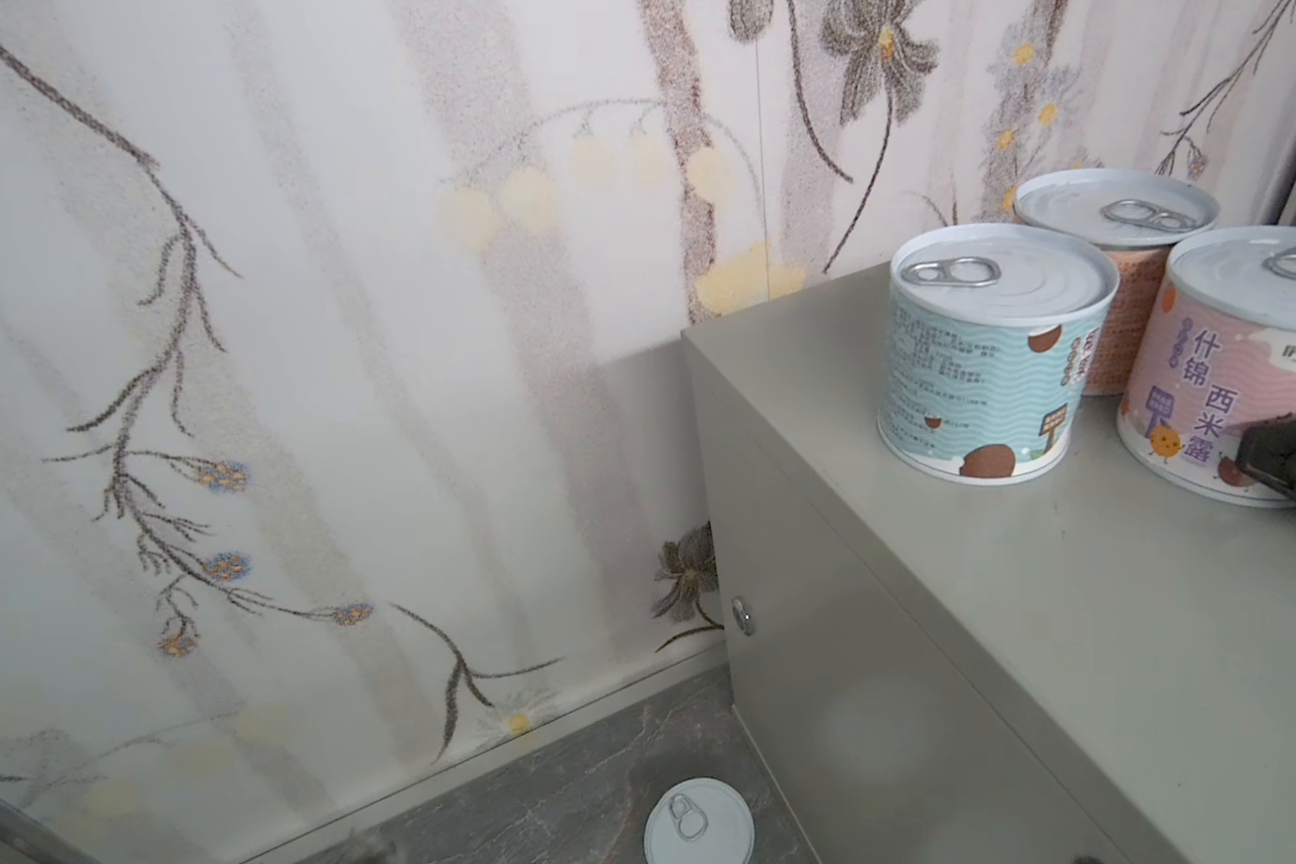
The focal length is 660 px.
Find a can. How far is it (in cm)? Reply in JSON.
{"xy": [996, 292], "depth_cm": 22.2}
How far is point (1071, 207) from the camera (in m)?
0.266
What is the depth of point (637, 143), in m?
0.403
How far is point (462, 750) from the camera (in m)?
0.594
